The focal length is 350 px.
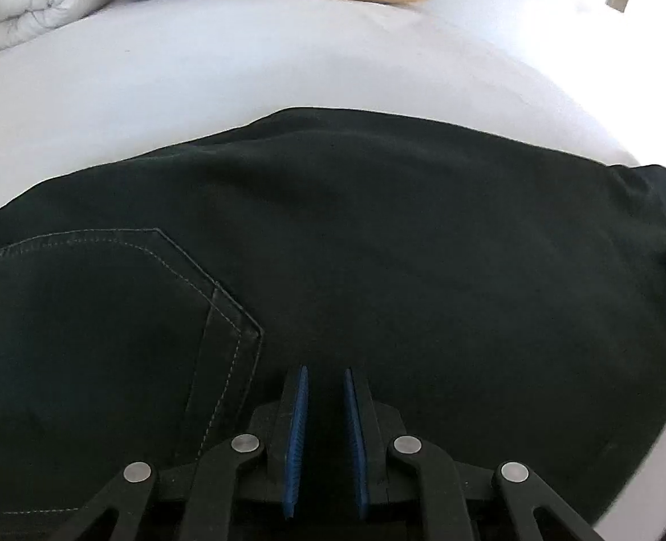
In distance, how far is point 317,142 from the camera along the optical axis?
17.2 centimetres

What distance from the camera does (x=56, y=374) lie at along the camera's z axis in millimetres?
100

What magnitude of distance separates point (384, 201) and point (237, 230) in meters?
0.066

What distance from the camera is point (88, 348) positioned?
0.108m

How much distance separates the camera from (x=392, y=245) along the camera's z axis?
14.8cm

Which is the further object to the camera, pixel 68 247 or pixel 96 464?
pixel 68 247

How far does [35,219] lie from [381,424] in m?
0.177

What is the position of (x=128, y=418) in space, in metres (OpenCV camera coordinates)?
(-0.071, 0.050, 0.099)

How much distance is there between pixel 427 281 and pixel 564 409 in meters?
0.085

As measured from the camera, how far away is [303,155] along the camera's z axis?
16.4cm

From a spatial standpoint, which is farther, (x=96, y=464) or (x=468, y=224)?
(x=468, y=224)

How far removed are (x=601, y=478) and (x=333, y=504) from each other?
0.123 meters

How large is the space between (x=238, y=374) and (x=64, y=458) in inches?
2.96

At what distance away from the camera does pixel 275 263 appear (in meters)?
0.137

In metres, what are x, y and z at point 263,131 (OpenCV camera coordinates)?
(-0.039, -0.079, 0.188)

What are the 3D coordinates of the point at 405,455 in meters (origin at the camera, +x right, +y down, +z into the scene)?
(0.016, 0.039, 0.067)

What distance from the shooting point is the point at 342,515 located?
0.094 meters

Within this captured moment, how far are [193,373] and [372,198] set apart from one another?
0.346ft

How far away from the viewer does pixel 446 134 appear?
20.4 cm

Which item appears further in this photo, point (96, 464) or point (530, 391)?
point (530, 391)

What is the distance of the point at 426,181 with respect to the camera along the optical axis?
6.70 inches
